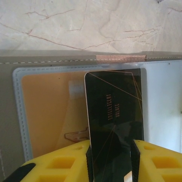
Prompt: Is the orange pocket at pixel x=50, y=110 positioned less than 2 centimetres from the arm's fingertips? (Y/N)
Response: N.

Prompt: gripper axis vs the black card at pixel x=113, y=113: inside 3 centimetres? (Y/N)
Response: Y.

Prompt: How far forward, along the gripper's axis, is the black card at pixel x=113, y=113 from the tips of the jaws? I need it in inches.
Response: 0.3

